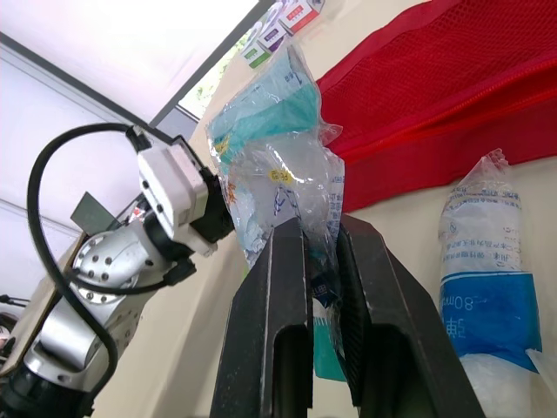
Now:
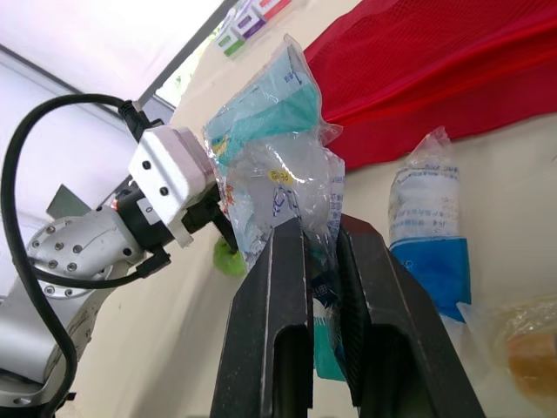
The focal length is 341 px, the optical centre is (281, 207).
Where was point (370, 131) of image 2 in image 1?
[413, 151]
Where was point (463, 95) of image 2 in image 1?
[521, 115]
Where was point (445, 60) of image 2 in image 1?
[500, 78]
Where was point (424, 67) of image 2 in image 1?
[474, 85]
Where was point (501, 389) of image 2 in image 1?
out of view
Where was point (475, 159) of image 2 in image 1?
[537, 186]
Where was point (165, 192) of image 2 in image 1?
moved
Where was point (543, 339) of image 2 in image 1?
out of view
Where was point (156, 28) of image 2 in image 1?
[181, 41]
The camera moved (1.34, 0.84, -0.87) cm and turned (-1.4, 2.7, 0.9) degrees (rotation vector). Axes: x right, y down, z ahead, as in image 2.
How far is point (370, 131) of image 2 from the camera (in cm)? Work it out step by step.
Same point in image 1: (413, 151)
Lens distortion: small
Without the rotation = (413, 151) rotated by (1.4, -2.7, -0.9) degrees = (394, 142)
Disparity in x = 394 - 370 = 24 px
Pixels from centre = 394 - 281 = 113 px
Depth = (focal length · move right - pixels from centre · move ahead) / disparity = (341 · 1.34 - 113 · (-0.87)) / 24 = (456.94 - (-98.31)) / 24 = 555.25 / 24 = 23.1 cm
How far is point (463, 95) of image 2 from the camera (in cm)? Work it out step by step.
Same point in image 1: (521, 115)
Lens distortion: small
Without the rotation = (521, 115) rotated by (1.4, -2.7, -0.9) degrees = (498, 105)
Disparity in x = 498 - 463 = 35 px
Pixels from centre = 498 - 281 = 217 px
Depth = (focal length · move right - pixels from centre · move ahead) / disparity = (341 · 1.34 - 217 · (-0.87)) / 35 = (456.94 - (-188.79)) / 35 = 645.73 / 35 = 18.4 cm
